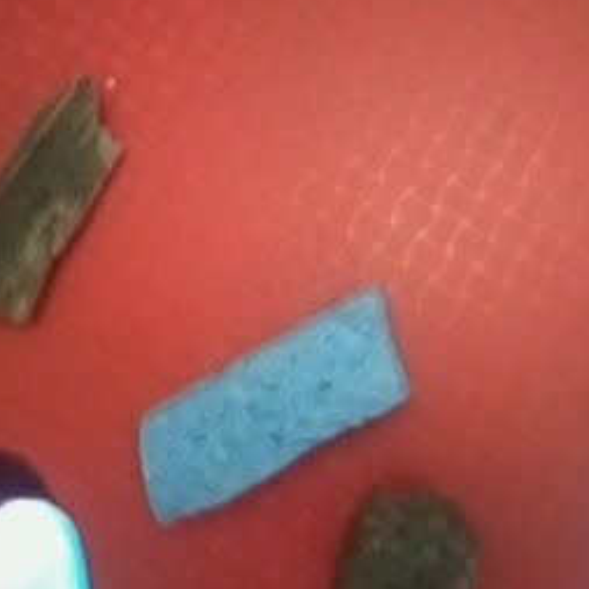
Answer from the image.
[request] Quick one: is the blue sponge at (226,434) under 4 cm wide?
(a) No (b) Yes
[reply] (b) Yes
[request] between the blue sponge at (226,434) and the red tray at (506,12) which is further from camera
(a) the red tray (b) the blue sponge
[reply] (a) the red tray
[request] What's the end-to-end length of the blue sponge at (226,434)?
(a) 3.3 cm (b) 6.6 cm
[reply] (b) 6.6 cm
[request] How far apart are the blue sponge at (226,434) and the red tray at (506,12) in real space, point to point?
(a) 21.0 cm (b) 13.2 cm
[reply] (b) 13.2 cm
